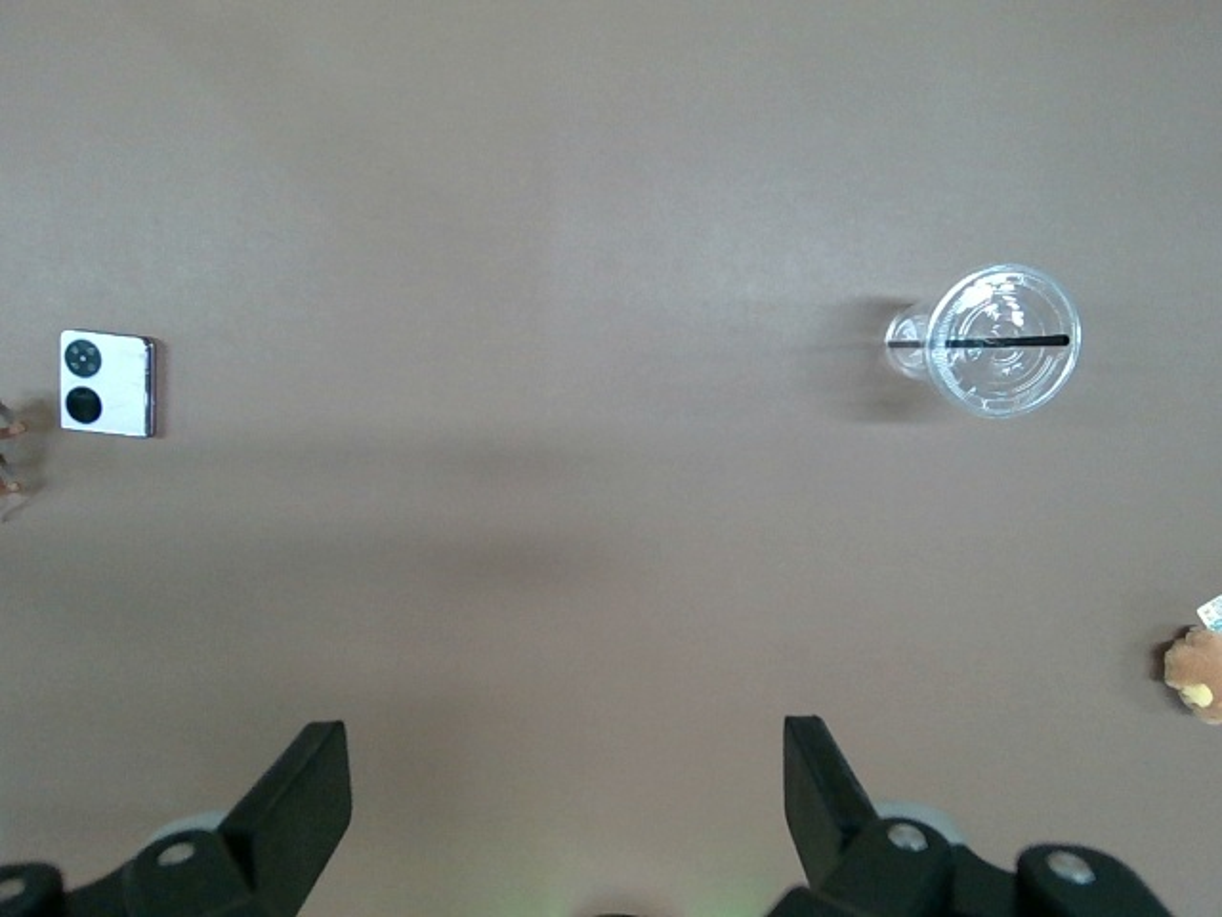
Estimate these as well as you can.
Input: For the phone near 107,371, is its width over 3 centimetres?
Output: Yes
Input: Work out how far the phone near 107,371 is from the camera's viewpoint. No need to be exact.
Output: 62 centimetres
